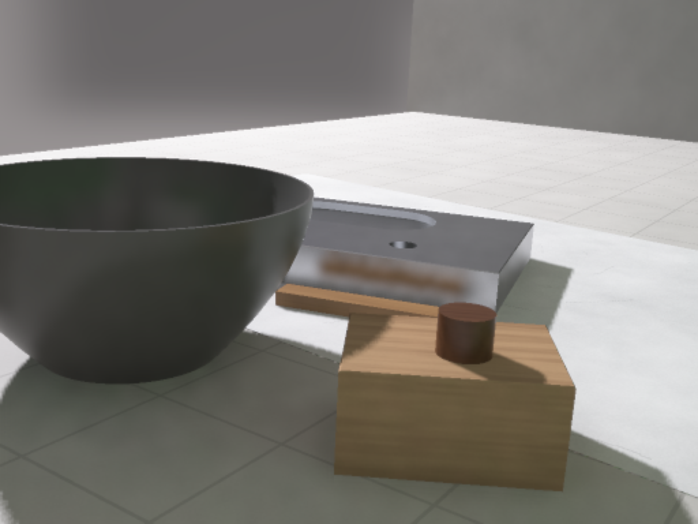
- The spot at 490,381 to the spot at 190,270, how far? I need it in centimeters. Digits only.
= 9.3
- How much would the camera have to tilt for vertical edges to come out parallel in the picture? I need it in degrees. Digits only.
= 16
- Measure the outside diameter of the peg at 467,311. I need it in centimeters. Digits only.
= 1.6
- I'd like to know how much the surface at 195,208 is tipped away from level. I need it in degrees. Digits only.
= 69
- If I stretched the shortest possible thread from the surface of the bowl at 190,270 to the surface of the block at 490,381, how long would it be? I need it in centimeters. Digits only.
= 2.9
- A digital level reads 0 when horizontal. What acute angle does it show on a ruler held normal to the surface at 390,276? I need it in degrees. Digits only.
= 0
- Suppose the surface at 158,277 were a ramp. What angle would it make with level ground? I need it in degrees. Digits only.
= 74
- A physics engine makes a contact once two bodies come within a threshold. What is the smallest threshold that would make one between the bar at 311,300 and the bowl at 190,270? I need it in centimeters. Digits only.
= 2.8
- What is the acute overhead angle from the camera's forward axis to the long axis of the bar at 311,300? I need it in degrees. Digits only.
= 71
